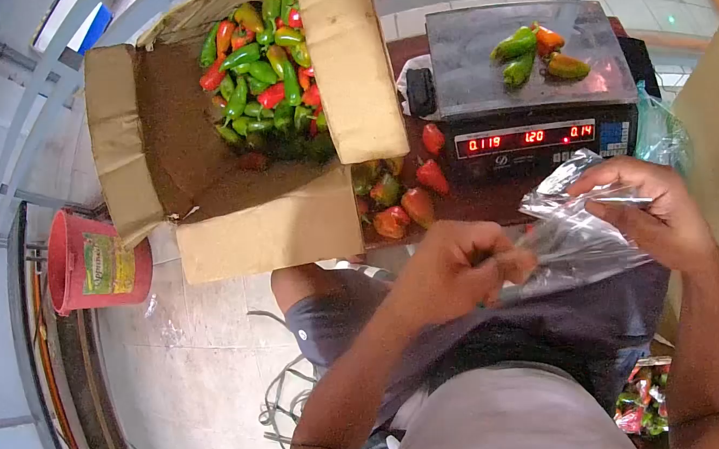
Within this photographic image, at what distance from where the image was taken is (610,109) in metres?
0.407

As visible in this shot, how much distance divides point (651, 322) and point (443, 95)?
1.612 ft

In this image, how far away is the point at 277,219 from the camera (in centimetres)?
39.6

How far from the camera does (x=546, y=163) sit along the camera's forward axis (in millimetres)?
489

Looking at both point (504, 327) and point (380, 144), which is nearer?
point (380, 144)

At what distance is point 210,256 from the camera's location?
17.34 inches

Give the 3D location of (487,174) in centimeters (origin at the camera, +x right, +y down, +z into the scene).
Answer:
(21.1, -8.5, 52.2)

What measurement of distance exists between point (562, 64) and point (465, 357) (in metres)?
0.473

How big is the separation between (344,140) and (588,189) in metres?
0.245

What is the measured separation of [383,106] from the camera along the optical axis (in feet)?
1.020

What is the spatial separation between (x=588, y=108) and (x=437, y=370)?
0.480 meters

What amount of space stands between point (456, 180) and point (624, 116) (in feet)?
1.061

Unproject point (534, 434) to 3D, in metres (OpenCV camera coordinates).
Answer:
(0.147, 0.195, 0.227)

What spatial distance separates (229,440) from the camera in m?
1.231

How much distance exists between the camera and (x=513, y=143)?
0.485 metres

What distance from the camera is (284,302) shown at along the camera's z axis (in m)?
0.575

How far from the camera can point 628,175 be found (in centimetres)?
18.2

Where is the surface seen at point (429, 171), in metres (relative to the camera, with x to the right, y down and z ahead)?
(0.119, -0.092, 0.557)

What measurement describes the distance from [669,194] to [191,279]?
0.582 metres
